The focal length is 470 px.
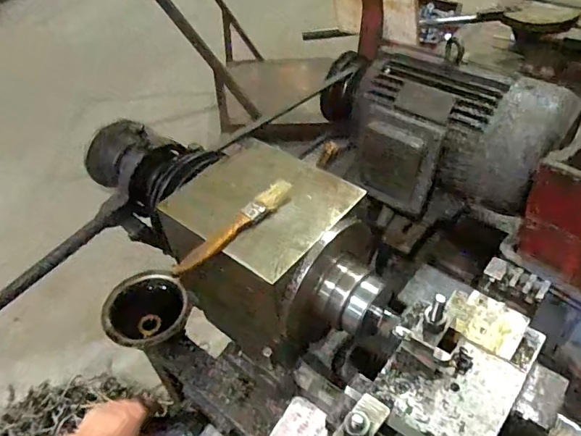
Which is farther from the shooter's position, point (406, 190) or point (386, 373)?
point (406, 190)

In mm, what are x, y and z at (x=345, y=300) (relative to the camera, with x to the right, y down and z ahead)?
(54, 82, 465)

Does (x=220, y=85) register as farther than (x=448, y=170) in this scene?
Yes

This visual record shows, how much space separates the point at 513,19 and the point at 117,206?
40.33 inches

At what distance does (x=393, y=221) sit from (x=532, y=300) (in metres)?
0.250

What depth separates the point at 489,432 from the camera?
416mm

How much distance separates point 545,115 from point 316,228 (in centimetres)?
35.7

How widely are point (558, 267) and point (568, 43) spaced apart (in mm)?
770

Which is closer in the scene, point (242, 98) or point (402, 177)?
point (402, 177)

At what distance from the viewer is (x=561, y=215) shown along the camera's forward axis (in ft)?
1.847

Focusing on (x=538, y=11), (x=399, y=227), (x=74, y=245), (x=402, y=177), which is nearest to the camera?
(x=74, y=245)

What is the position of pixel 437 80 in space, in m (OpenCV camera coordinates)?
(0.215, -0.200, 0.682)

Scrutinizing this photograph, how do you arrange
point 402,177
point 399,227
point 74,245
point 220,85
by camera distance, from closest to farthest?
point 74,245 → point 402,177 → point 399,227 → point 220,85

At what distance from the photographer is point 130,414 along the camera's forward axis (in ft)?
1.887

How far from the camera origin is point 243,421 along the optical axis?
2.161 ft

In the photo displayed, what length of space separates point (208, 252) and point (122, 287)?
349 millimetres

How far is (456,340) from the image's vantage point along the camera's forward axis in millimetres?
478

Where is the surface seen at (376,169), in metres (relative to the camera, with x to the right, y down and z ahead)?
(0.125, -0.070, 0.682)

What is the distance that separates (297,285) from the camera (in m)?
0.447

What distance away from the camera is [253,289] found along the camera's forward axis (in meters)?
0.469

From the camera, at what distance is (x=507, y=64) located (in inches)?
49.28

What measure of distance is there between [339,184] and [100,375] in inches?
48.96

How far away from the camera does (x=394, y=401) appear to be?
0.439m
